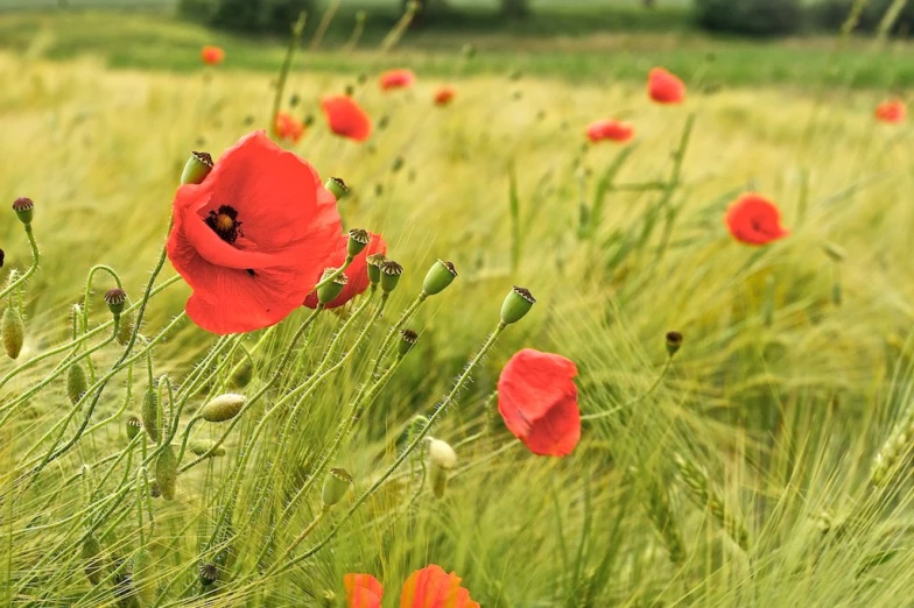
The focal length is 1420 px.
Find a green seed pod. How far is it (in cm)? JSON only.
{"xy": [167, 472], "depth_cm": 51.4}
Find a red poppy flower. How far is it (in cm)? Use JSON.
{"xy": [252, 235], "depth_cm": 54.8}
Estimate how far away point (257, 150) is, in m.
0.528
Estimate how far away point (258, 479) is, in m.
0.555
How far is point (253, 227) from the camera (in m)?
0.545
